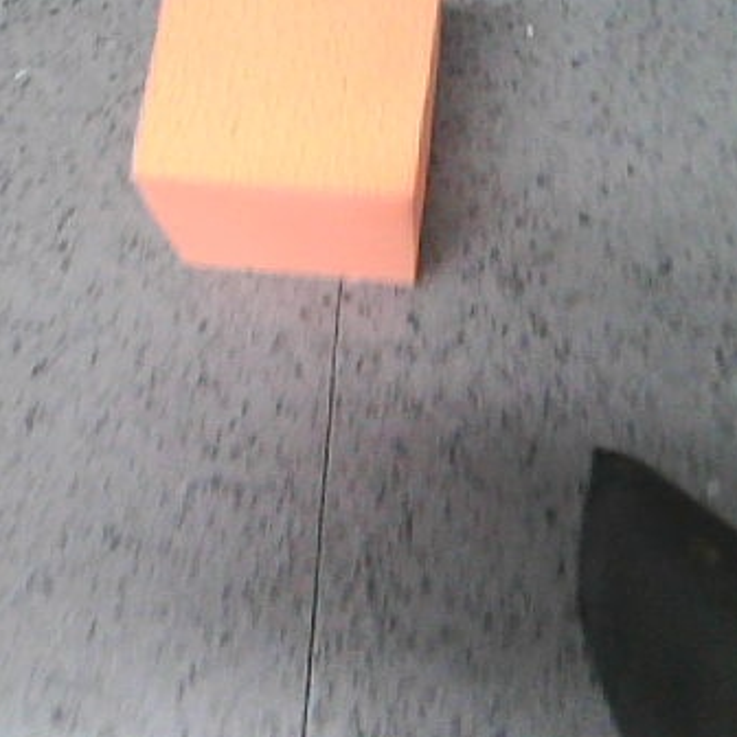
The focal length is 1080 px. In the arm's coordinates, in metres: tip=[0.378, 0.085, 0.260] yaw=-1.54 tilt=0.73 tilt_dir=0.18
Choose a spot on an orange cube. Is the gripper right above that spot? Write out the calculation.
Orange cube: pixel (295, 99)
Going straight down, the gripper lands at: (345, 612)
Error right in the image ≈ -0.001 m
Error up in the image ≈ 0.099 m
Image right, in the arm's axes = (cos(yaw), sin(yaw)) = (cos(-1.54), sin(-1.54)) = (0.031, -1.000)
Image up, in the arm's axes = (-sin(yaw), cos(yaw)) = (1.000, 0.031)
Move = error right · image right + error up · image up = -0.001 · (0.031, -1.000) + 0.099 · (1.000, 0.031) = (0.099, 0.004) m
Goal = tip + move = (0.378, 0.085) + (0.099, 0.004) = (0.477, 0.089) m
Distance to move = √(0.099² + 0.004²) = 0.099 m
Lined up (within 0.02 m)? 0.099 ≥ 0.02, so no
